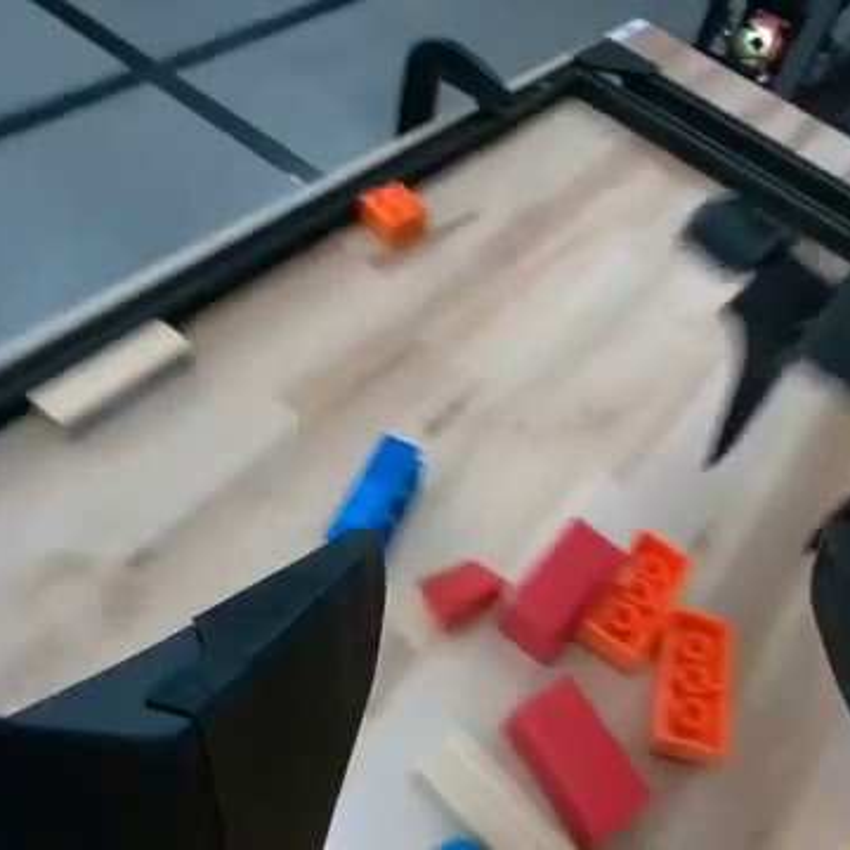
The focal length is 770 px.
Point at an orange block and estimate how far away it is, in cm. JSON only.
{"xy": [692, 688], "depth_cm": 35.0}
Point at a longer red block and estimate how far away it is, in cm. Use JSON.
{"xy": [560, 589], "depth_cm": 35.6}
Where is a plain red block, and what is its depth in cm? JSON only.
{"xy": [560, 740], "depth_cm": 31.4}
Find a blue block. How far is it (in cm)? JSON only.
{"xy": [383, 492], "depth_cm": 36.0}
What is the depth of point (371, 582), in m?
0.099
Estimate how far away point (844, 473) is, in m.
0.482
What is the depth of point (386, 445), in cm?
37.7
